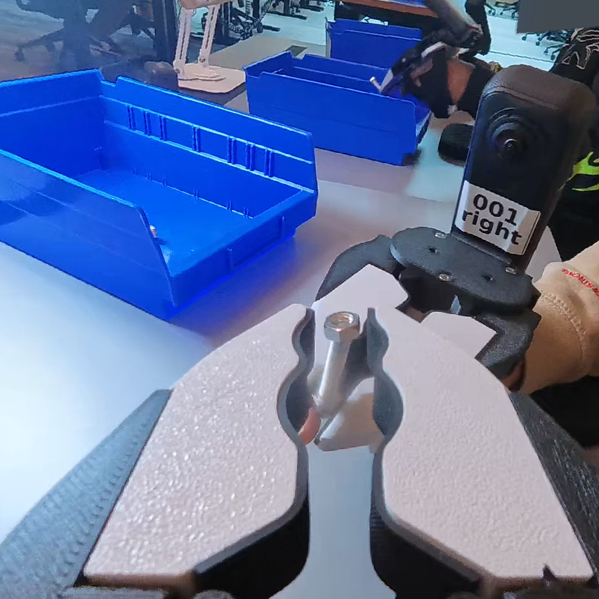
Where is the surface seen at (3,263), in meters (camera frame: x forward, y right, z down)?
(0.447, -0.249, -0.026)

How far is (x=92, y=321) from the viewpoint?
1.281ft

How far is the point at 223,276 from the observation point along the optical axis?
413mm

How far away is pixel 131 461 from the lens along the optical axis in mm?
80

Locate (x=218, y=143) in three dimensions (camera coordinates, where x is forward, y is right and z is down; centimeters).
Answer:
(53.4, -7.9, -15.6)

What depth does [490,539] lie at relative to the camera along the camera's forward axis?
6.3 cm

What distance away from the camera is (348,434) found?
0.15 m

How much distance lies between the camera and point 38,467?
0.925 ft

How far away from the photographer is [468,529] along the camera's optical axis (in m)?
0.07

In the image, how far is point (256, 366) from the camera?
4.03 inches

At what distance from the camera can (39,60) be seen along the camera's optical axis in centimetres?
393.9
